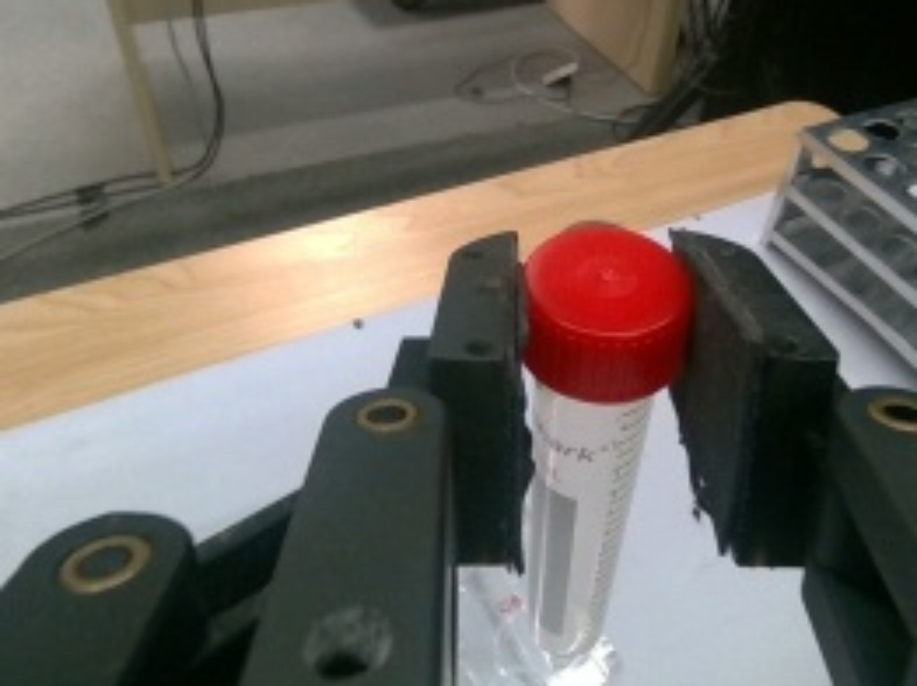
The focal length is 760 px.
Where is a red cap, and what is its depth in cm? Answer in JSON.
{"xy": [607, 281], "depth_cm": 9.4}
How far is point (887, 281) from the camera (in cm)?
34.4
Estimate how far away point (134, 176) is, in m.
1.55
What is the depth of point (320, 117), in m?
1.76
